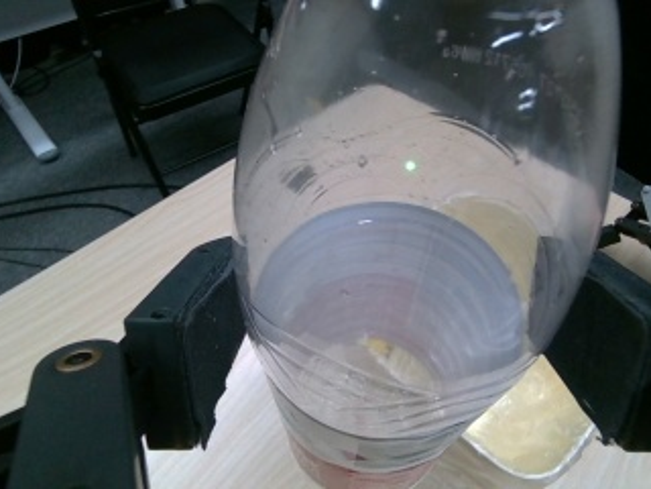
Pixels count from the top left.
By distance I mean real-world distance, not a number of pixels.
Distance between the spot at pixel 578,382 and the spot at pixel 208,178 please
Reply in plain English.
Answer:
Around 53.1 cm, point to point.
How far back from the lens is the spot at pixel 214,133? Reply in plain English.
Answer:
That's 158.9 cm.
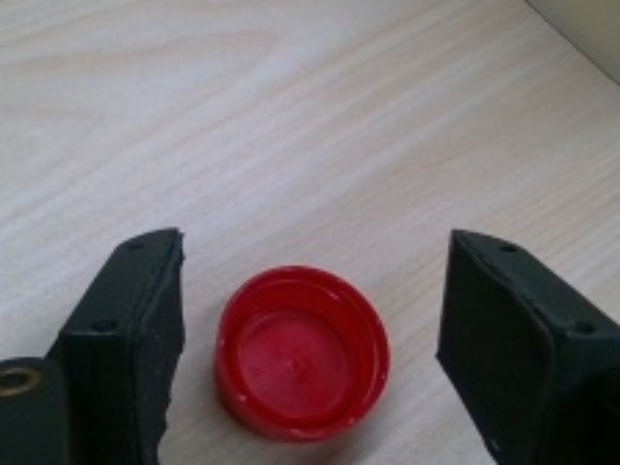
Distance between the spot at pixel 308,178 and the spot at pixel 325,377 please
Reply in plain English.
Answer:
Around 5.0 cm, point to point.
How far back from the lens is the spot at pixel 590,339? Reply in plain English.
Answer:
That's 7.3 cm.
